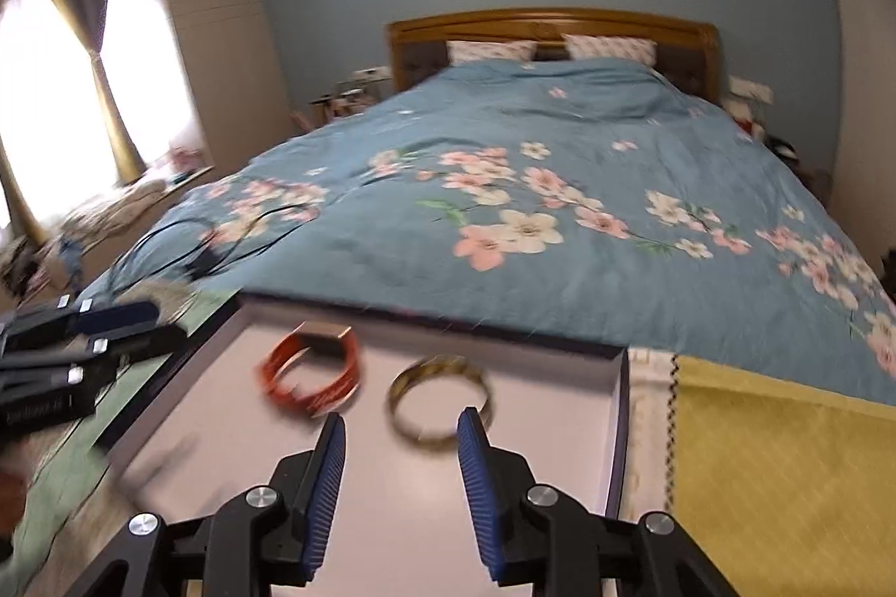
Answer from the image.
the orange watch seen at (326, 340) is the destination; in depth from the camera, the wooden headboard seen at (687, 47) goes closer
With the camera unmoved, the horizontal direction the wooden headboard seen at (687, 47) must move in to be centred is left.
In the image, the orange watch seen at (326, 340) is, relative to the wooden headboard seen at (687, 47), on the left.
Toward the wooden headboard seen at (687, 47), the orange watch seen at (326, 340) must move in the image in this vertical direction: up.
